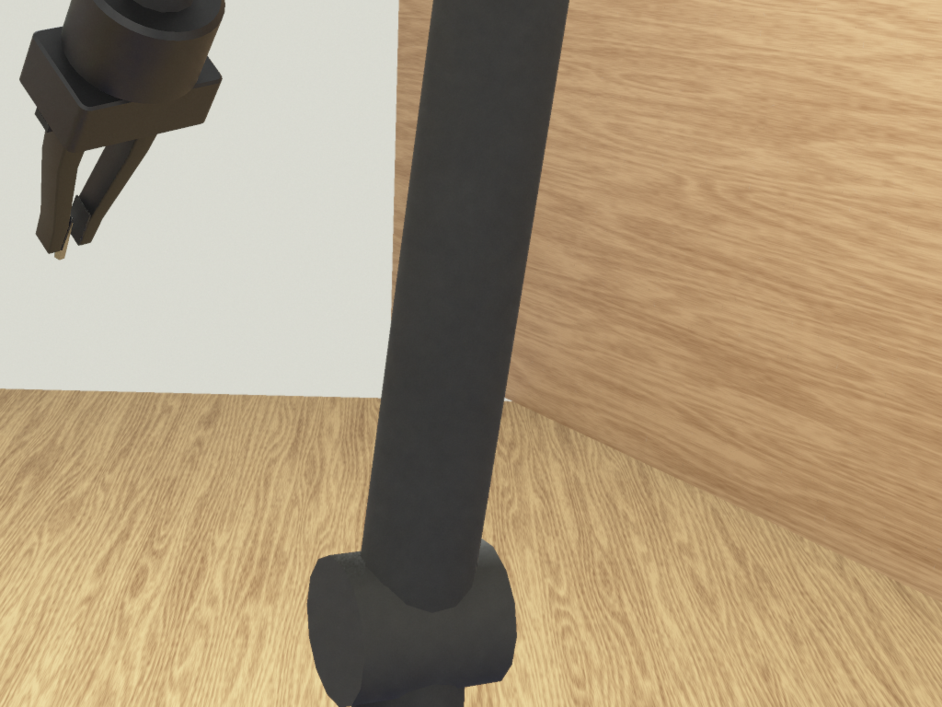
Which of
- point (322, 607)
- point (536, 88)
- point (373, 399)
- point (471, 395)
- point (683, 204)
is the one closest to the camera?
point (536, 88)

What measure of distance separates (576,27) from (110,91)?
3.97m

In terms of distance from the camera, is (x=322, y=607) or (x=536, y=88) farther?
(x=322, y=607)

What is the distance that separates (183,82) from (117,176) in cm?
11.0

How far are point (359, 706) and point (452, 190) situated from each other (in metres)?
0.20

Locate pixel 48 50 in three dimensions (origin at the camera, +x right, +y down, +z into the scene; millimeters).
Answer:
(-215, -154, 947)

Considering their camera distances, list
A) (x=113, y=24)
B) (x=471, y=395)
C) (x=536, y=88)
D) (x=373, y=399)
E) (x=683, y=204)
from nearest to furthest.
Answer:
(x=536, y=88)
(x=471, y=395)
(x=113, y=24)
(x=683, y=204)
(x=373, y=399)

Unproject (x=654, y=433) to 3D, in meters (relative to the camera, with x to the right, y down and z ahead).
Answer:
(0.461, 0.200, 4.662)

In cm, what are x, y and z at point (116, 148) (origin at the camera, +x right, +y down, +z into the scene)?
(-19.7, -11.4, 103.3)

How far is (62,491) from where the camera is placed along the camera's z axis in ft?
14.19

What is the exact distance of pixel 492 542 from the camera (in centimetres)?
407.5

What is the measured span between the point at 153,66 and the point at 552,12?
0.42 meters

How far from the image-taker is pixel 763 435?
4275 mm

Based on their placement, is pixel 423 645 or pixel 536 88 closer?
pixel 536 88

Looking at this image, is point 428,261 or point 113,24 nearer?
point 428,261

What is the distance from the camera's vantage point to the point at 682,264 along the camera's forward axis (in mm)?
4499

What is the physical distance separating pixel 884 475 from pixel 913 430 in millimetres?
138

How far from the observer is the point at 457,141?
0.56 m

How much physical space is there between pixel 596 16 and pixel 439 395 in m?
4.24

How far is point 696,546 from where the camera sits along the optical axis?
4097 mm

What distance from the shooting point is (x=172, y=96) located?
0.95 metres

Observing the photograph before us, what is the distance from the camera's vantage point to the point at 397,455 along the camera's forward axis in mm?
611

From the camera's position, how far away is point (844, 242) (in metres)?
3.98
